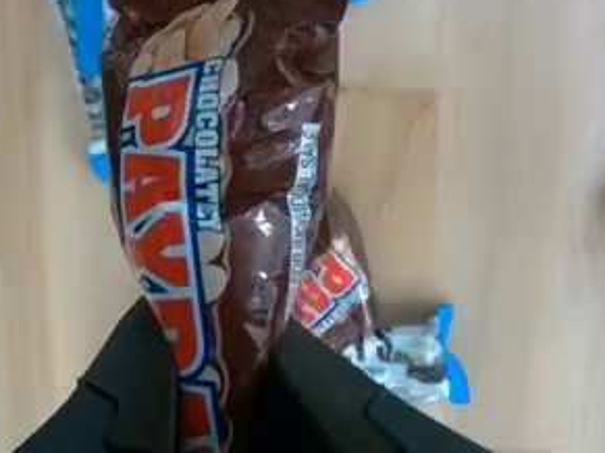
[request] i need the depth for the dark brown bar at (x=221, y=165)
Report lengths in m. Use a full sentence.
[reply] The estimated depth of the dark brown bar at (x=221, y=165) from the camera is 0.081 metres.
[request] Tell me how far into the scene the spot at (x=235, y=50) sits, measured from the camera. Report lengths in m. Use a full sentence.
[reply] From the viewpoint of this photo, the spot at (x=235, y=50) is 0.084 metres away.
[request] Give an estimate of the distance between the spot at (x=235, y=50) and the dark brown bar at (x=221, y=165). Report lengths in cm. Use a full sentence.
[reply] Going straight from the spot at (x=235, y=50) to the dark brown bar at (x=221, y=165) covers 1.5 centimetres.
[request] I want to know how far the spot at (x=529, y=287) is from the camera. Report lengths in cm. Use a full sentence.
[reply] The spot at (x=529, y=287) sits 24.2 centimetres from the camera.
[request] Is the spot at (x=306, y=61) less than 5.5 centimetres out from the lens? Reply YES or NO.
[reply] NO
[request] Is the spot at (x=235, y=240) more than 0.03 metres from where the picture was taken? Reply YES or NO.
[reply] YES
